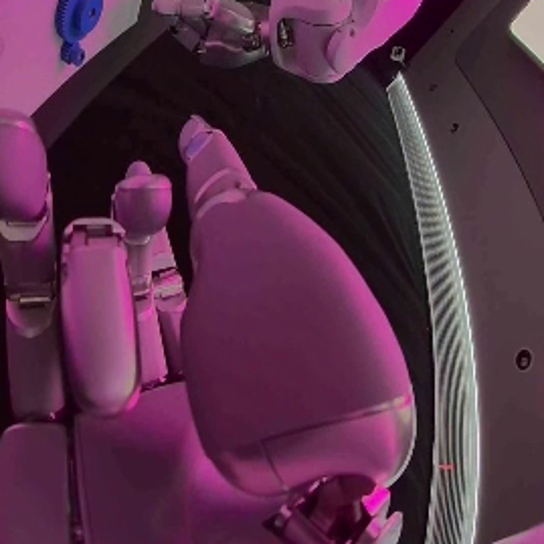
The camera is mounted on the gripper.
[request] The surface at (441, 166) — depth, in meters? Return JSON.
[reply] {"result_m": 1.813}
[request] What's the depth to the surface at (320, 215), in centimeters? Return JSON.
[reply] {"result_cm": 108.5}
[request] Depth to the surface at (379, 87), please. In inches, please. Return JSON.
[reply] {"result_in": 98.2}
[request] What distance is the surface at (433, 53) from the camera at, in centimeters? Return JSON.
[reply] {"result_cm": 229.6}
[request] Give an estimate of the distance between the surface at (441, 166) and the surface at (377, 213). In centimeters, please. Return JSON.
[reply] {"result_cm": 88.1}
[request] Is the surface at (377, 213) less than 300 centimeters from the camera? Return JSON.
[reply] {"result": true}
